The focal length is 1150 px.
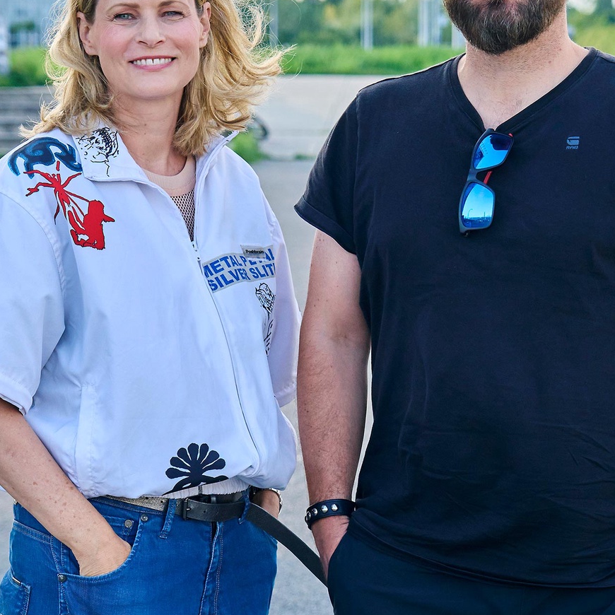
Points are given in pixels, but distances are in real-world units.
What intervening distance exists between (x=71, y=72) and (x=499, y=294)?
0.94 metres

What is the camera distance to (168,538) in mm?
2087

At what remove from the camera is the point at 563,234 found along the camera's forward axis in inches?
75.9

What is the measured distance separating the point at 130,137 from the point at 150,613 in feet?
2.89

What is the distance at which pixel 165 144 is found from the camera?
7.44 ft

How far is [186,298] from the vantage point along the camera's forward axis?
208 cm

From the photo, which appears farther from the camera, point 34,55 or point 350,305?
point 34,55

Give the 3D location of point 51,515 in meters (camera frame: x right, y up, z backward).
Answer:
(-0.43, -0.35, -1.98)

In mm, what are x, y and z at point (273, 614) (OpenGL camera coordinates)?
(-106, -986, -3752)

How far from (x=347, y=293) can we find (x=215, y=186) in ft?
1.09

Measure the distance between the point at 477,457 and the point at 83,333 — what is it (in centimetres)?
72

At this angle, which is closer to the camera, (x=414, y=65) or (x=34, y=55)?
(x=34, y=55)

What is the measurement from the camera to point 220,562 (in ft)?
7.12

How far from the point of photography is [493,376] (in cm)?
196

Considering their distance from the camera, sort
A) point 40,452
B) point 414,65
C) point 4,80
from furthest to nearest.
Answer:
point 414,65, point 4,80, point 40,452

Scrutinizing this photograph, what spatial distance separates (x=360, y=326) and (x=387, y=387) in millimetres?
210

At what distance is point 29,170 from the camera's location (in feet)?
6.63

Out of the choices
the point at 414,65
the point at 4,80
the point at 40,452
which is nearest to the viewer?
the point at 40,452

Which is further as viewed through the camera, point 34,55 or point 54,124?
point 34,55

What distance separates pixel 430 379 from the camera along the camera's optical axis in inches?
79.3

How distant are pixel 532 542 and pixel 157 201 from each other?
0.91 metres

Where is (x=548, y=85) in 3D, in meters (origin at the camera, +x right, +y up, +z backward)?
(0.43, 0.40, -2.04)

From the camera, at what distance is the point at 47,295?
197 centimetres
